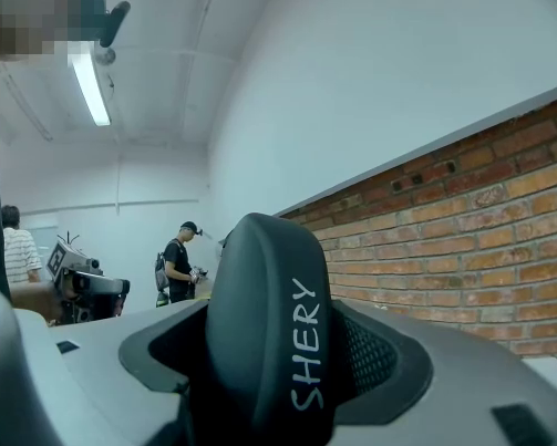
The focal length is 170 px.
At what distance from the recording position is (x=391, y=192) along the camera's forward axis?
0.56m

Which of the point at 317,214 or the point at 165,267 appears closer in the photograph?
the point at 317,214

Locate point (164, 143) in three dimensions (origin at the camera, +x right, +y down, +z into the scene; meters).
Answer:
(-1.860, -1.318, 2.243)

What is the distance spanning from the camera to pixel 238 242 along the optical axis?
90mm

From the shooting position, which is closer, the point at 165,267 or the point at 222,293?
the point at 222,293

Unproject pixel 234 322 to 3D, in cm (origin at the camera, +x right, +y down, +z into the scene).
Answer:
(-1.7, 4.1, 6.1)

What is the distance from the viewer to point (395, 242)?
22.20 inches

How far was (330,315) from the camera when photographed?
0.239 ft

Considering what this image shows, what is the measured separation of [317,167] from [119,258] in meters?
2.65

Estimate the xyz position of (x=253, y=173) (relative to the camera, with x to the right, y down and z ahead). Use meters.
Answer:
(-0.186, -0.369, 1.194)

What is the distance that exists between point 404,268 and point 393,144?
0.43 metres

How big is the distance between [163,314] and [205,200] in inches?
108.60

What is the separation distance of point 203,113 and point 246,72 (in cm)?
109.8

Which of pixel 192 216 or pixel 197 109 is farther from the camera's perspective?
pixel 192 216

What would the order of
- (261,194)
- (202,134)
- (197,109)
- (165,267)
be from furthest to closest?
(202,134) > (197,109) > (165,267) > (261,194)

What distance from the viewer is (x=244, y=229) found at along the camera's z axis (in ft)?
0.31

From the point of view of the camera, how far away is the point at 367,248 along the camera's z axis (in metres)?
0.67

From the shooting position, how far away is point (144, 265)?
1.89 metres

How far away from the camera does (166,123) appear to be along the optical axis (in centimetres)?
190.9

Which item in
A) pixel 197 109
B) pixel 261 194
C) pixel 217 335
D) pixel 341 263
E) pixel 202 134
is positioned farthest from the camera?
pixel 202 134

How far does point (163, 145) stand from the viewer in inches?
88.79

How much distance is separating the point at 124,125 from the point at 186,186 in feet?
4.39

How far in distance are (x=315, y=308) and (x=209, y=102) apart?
2.53 m
